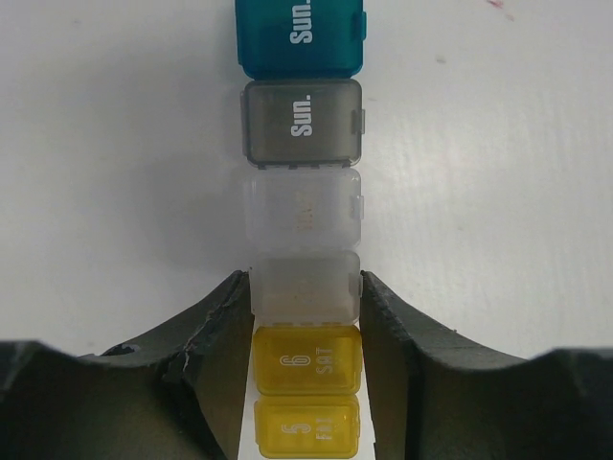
Q: Would you mind estimating how wide the grey box @ (299, 122) is? I need it in inches.
A: 1.1 in
Q: Could you tell me how long the grey box @ (299, 122) is in the real world? I need it in inches.
A: 1.6 in
Q: What's the depth of the grey box @ (299, 122) in this frame? I need it in inches.
A: 4.8 in
Q: Find the distance between the yellow box @ (297, 426) and the camera. I need it in inches.
A: 5.5 in
